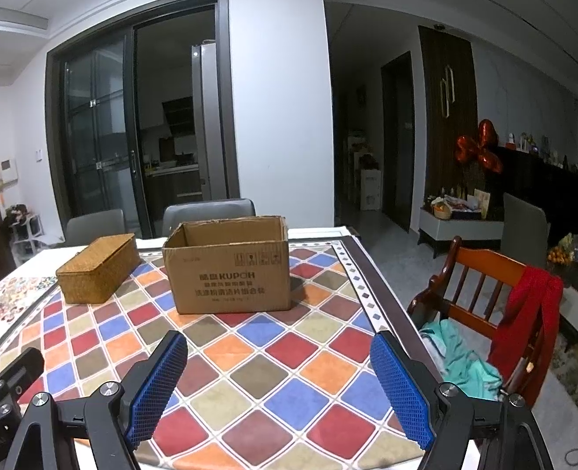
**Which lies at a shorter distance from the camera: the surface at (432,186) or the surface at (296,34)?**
The surface at (296,34)

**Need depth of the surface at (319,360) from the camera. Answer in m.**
~0.39 m

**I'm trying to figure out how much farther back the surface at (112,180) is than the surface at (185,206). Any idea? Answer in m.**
~0.70 m

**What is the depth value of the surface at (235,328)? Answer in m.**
~0.47 m

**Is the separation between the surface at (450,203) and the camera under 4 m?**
Yep

